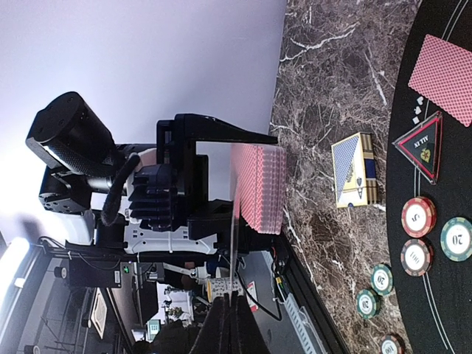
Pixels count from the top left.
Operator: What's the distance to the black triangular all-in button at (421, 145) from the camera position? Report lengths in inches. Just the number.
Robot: 8
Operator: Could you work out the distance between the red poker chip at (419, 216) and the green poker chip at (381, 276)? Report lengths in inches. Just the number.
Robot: 4
